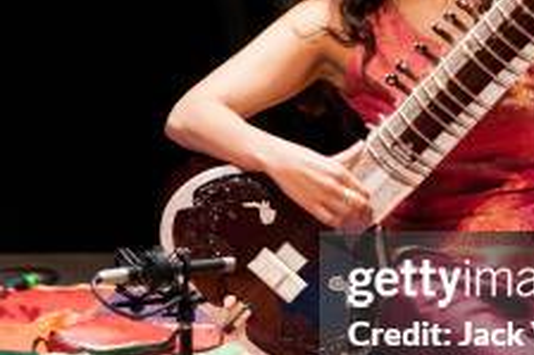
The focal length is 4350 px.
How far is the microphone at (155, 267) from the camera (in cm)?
546.9
